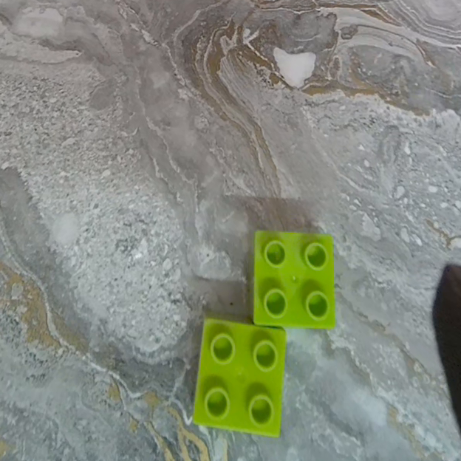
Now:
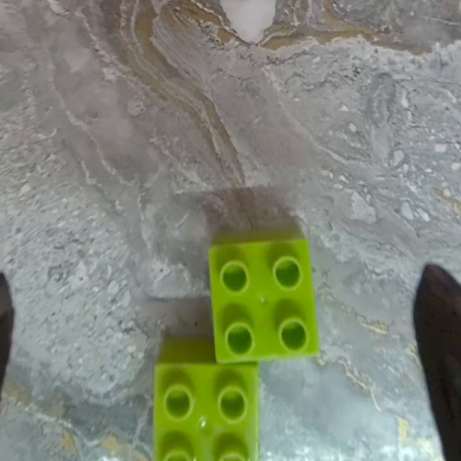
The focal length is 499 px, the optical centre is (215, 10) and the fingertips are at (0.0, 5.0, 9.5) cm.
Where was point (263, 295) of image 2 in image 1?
[294, 274]
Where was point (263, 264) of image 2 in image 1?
[297, 248]
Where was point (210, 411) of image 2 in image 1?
[246, 361]
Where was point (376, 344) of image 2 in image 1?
[374, 341]
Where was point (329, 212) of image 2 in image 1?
[344, 227]
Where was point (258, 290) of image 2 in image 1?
[291, 269]
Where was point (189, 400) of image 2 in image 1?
[231, 348]
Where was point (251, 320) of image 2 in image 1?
[285, 291]
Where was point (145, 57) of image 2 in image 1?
[212, 86]
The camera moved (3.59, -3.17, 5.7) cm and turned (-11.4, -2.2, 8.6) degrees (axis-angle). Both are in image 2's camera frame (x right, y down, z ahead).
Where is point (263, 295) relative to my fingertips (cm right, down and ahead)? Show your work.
Same point in image 1: (294, 274)
Lens distortion: small
Corrected for the turn = (294, 274) rotated by (11.4, 2.2, -8.6) degrees = (336, 145)
Shift in y = 145 - 295 = -150 px
Pixels from centre = 145 - 10 = 135 px
Depth = (focal length · move down - pixels from centre · move ahead) / shift = (499 · (-3.17) - 135 · 5.7) / (-150) = (-1581.83 - 769.5) / (-150) = -2351.33 / (-150) = 15.7 cm
Right of the camera ≈ 1.5 cm
Down from the camera ≈ 8.4 cm
From the fingertips = (right, down, depth) - fingertips = (1.5, 8.4, 15.7) - (0.0, 5.0, 9.5) = (1.5, 3.4, 6.2) cm
Between the fingers? no
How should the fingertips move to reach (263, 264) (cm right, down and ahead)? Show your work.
Same point in image 1: (297, 248)
Lens distortion: small
Corrected for the turn = (297, 248) rotated by (11.4, 2.2, -8.6) degrees = (336, 122)
Shift in y = 122 - 264 = -142 px
Pixels from centre = 122 - 10 = 112 px
Depth = (focal length · move down - pixels from centre · move ahead) / shift = (499 · (-3.17) - 112 · 5.7) / (-142) = (-1581.83 - 638.4) / (-142) = -2220.23 / (-142) = 15.6 cm
Right of the camera ≈ 1.5 cm
Down from the camera ≈ 7.5 cm
From the fingertips = (right, down, depth) - fingertips = (1.5, 7.5, 15.6) - (0.0, 5.0, 9.5) = (1.5, 2.5, 6.1) cm
Between the fingers? no
